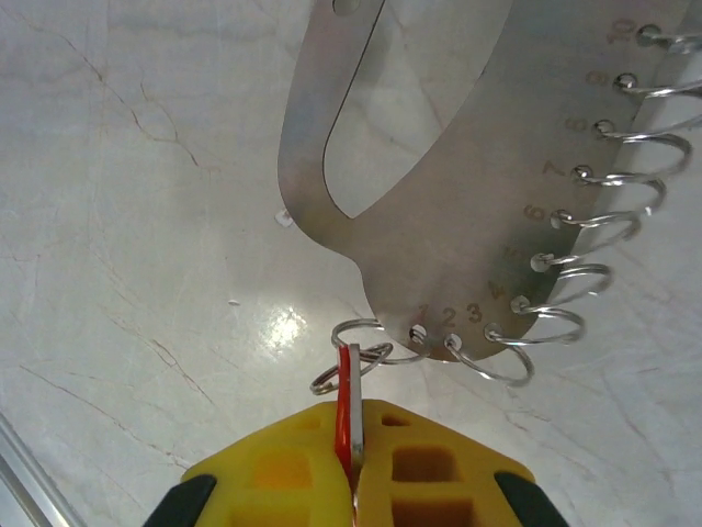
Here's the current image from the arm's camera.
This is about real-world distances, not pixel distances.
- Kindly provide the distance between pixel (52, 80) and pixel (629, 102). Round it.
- 0.19 meters
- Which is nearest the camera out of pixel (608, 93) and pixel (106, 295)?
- Pixel (608, 93)
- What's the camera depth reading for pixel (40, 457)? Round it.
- 0.19 meters
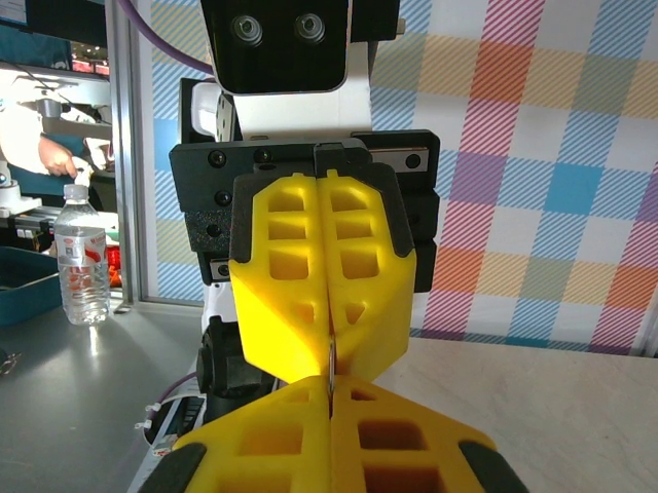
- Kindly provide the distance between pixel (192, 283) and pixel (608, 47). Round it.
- 0.82 meters
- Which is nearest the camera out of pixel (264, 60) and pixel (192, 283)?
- Pixel (264, 60)
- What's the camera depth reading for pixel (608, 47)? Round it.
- 0.64 meters
